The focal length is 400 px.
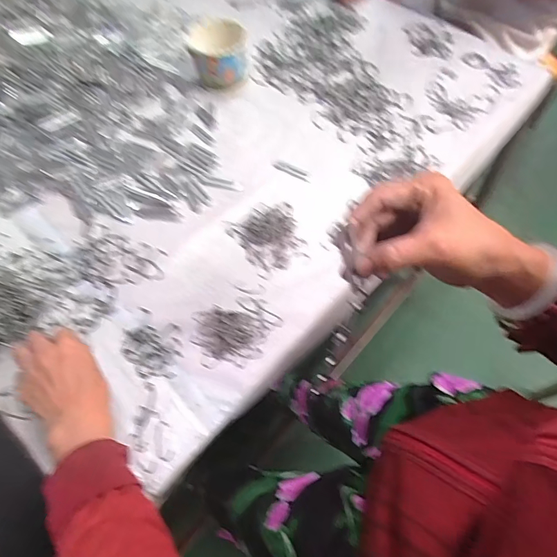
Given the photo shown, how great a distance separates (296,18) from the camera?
0.767 m

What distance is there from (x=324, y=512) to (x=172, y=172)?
493mm

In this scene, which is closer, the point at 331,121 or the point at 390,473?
the point at 390,473

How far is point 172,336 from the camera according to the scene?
1.540 ft

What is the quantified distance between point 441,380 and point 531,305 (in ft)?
0.807

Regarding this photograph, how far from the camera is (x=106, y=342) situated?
470 mm

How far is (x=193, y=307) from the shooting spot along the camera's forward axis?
0.485 metres

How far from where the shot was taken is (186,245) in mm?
534

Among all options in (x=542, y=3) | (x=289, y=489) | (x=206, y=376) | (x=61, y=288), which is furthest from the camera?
(x=542, y=3)

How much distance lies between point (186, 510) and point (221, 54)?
3.288 ft

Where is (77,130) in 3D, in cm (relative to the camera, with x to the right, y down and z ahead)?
(-31.0, -22.8, 62.3)

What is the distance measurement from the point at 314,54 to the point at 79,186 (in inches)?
17.87

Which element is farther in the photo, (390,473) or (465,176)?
(465,176)

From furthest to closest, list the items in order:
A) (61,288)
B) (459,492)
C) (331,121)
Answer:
(331,121) > (61,288) > (459,492)

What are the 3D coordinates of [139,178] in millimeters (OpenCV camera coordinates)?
(-199, -143, 581)

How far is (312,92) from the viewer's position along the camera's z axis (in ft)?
2.191

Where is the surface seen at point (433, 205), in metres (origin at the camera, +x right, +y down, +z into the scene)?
(0.103, -0.048, 0.268)

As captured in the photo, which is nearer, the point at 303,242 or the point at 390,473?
the point at 390,473

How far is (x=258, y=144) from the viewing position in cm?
61.3

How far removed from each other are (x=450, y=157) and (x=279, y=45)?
0.372m

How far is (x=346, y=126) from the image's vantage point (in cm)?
63.1

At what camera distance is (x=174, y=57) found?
71.8 cm

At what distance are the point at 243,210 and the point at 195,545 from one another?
2.800 feet
